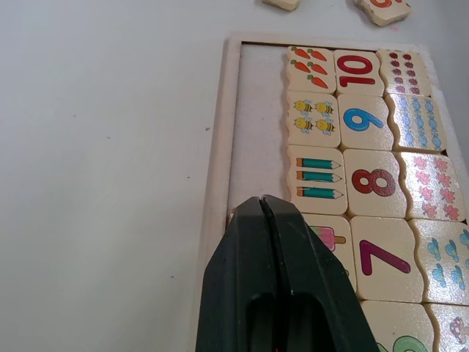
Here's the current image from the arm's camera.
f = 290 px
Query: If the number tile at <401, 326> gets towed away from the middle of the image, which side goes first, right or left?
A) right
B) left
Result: A)
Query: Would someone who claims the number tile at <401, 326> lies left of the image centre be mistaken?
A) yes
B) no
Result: A)
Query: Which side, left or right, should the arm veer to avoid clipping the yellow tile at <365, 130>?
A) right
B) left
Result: B)
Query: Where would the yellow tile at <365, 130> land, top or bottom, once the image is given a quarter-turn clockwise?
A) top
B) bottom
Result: B)
